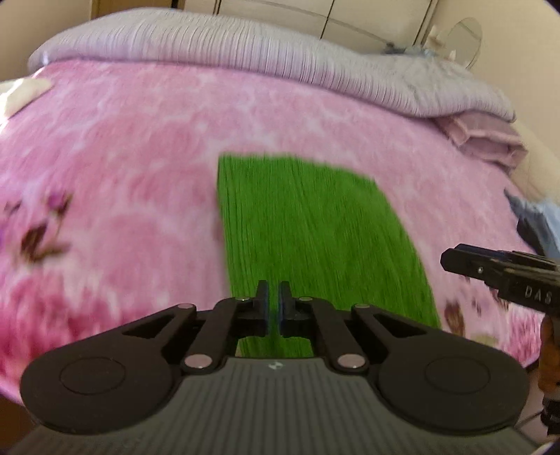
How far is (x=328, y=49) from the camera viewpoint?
2.592 feet

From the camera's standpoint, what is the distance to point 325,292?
0.188 meters

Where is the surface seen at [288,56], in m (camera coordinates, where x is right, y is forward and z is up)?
(0.041, 0.666, 0.505)

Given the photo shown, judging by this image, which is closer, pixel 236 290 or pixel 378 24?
pixel 236 290

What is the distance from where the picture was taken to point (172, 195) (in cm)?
28.8

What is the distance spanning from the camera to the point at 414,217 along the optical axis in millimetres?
393

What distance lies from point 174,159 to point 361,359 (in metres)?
0.346

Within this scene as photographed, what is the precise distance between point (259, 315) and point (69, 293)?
0.612 ft

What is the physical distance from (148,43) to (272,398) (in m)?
0.875

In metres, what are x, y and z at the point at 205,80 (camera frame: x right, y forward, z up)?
(-0.177, 0.580, 0.372)

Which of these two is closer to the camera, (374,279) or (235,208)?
(374,279)

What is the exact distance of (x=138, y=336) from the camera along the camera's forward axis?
73mm

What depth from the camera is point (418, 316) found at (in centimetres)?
19.3

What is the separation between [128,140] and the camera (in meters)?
0.344

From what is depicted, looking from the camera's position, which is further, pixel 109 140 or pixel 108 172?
pixel 109 140

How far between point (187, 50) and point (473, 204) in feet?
2.938

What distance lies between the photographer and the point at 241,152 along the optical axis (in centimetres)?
39.7

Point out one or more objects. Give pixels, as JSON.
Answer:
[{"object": "blue-grey garment", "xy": [539, 224]}]
